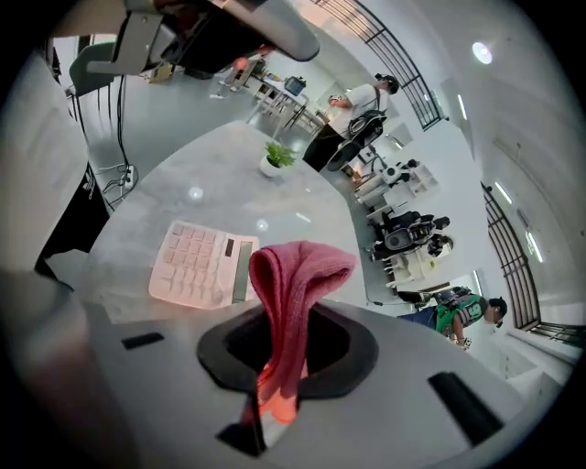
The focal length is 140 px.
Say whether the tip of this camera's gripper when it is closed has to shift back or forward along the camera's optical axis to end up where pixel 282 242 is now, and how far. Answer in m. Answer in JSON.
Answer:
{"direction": "forward", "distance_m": 0.212}

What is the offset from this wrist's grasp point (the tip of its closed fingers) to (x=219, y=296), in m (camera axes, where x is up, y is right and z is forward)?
(-0.042, -0.096, 0.063)

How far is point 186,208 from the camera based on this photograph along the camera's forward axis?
210mm

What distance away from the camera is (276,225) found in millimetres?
328

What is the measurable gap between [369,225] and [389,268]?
1097 millimetres

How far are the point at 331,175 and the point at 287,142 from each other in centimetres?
120.1

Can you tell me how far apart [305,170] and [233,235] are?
0.44m

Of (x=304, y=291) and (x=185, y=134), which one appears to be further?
(x=185, y=134)

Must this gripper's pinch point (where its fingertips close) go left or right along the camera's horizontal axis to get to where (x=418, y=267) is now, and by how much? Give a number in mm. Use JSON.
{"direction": "right", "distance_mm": 2453}

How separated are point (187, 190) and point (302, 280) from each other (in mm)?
272

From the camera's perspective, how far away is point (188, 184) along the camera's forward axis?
0.23m

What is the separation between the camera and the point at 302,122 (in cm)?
340.7

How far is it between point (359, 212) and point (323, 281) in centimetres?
324.9

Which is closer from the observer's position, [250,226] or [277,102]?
[250,226]

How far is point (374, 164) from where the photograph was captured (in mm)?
3477

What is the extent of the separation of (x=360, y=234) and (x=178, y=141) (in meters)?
3.01

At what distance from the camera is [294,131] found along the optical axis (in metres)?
2.88

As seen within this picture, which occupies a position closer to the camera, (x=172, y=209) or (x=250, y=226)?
(x=172, y=209)

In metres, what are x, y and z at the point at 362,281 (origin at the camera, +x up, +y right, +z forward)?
(-0.200, 0.263, 0.472)

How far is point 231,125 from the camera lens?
38.9 cm

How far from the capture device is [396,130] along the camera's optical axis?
305.2 centimetres

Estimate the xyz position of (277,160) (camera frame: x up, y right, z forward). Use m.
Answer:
(0.180, -0.039, 0.342)

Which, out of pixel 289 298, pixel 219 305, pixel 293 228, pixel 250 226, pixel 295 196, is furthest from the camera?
pixel 295 196

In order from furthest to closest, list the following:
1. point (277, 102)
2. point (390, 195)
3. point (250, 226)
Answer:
point (390, 195) → point (277, 102) → point (250, 226)

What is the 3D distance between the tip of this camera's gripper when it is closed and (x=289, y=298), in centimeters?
3.2

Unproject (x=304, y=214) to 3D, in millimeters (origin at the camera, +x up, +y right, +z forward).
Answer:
(42, 36, 417)

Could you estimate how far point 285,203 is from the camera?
382 millimetres
